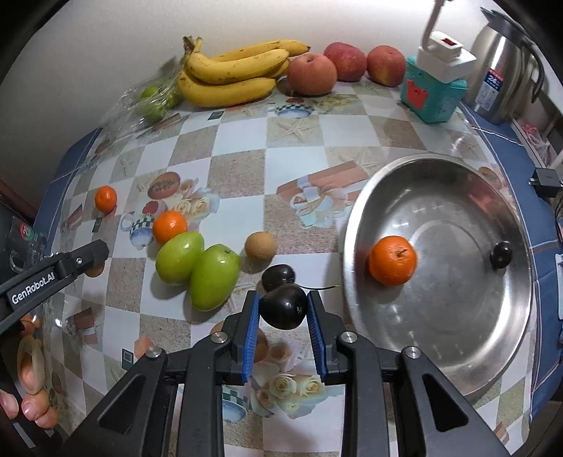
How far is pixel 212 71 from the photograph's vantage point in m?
0.230

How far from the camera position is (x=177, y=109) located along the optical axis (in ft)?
1.006

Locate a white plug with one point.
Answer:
[447,62]

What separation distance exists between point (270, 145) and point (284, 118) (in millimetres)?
53

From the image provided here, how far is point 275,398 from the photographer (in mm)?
143

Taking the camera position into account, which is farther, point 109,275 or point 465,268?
point 109,275

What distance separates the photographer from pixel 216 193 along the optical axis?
8.56 inches

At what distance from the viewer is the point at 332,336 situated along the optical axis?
78 mm

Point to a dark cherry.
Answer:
(501, 253)

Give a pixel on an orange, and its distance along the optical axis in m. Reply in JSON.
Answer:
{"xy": [170, 226], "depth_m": 0.179}

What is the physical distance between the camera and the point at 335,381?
2.54 inches

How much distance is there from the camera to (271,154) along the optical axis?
0.736ft

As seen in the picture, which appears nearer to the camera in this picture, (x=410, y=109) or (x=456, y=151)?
(x=456, y=151)

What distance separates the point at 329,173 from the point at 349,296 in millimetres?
128

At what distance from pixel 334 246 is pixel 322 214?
3.2 cm

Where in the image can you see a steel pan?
[457, 355]

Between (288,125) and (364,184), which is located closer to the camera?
(364,184)

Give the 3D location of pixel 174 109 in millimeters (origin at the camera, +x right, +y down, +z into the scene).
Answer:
(-196, -244, 308)

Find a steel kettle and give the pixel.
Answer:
(507, 77)

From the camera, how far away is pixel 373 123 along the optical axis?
22.8 centimetres

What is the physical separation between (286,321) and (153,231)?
155 mm

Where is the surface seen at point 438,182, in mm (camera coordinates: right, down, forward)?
(168, -63, 178)
